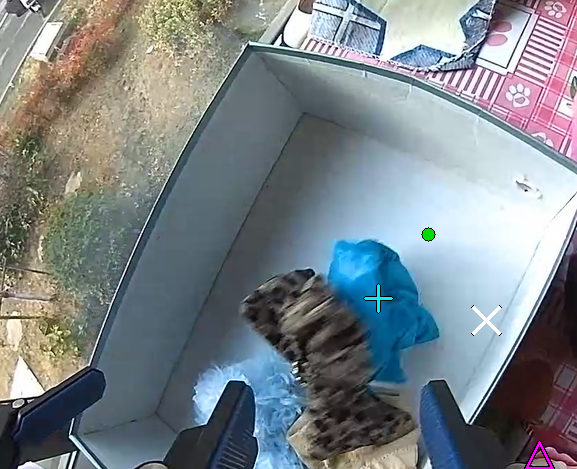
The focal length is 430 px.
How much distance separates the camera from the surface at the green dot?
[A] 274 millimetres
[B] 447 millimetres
A
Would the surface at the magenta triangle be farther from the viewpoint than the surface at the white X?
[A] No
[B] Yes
A
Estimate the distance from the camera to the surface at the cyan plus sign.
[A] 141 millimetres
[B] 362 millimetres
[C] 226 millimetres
C
